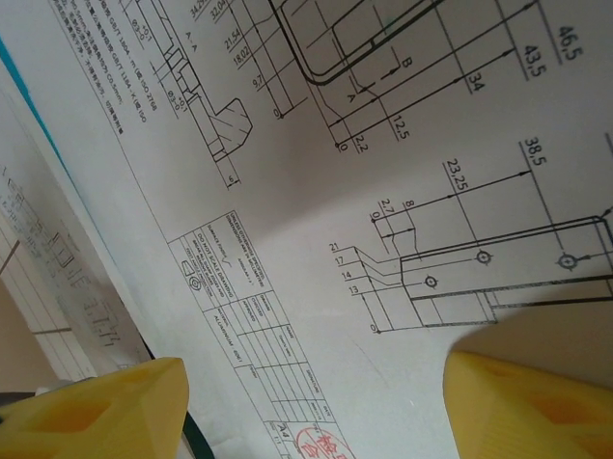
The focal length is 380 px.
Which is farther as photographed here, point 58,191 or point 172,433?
point 58,191

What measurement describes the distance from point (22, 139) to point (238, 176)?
195mm

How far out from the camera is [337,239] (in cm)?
10.1

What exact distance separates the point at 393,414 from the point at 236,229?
7.5cm

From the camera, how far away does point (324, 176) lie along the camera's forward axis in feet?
0.31

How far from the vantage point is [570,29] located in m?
0.06

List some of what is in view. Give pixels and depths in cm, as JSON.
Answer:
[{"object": "files", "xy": [335, 192], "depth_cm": 9.5}]

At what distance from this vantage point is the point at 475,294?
0.08 metres

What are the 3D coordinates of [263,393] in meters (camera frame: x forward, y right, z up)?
(0.158, -0.018, -0.069)

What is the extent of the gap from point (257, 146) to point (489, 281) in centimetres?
6.8

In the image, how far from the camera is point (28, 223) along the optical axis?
30.1 cm

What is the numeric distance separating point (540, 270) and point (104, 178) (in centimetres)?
17.7

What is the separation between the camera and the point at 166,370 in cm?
8.2

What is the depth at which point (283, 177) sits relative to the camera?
105mm

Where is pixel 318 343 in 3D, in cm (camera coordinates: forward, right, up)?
(12.2, 0.4, -3.7)

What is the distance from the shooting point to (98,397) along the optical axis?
0.230ft

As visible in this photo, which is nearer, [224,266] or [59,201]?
[224,266]

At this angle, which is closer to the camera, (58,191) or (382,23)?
(382,23)
